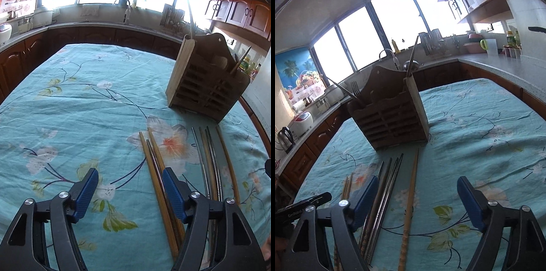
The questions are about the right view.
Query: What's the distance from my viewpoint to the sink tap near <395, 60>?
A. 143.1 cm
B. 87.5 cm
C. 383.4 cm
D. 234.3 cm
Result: A
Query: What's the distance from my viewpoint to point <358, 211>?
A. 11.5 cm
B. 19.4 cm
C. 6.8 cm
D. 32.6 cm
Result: C
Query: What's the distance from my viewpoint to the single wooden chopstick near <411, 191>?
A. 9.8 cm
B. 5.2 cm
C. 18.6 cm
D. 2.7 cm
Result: C
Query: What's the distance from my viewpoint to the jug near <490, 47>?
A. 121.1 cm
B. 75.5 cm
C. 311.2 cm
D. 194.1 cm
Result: B
